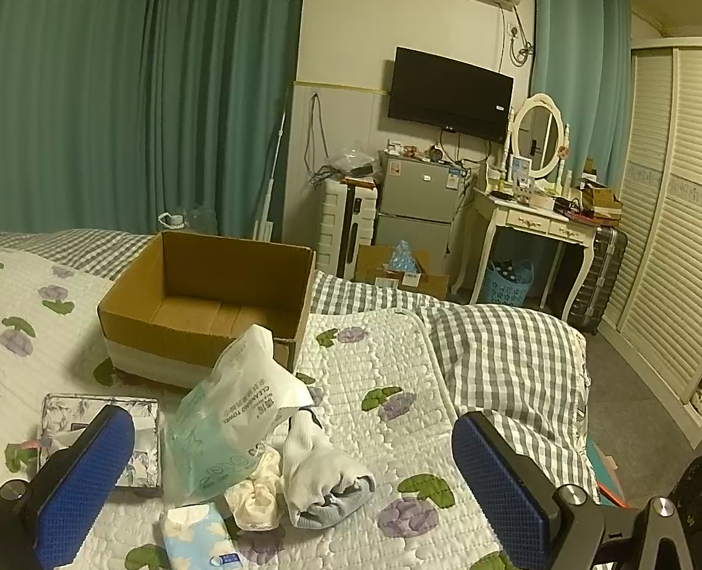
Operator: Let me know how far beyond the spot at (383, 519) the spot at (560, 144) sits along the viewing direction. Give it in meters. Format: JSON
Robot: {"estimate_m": 1.74}
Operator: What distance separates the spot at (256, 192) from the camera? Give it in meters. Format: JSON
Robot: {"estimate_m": 2.25}
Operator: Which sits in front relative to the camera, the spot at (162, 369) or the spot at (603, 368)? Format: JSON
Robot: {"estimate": "spot at (162, 369)"}
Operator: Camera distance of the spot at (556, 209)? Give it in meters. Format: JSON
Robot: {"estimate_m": 1.94}
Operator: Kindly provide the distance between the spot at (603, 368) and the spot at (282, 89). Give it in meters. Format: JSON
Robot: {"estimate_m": 2.48}
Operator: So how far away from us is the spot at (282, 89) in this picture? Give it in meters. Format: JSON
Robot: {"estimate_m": 2.04}
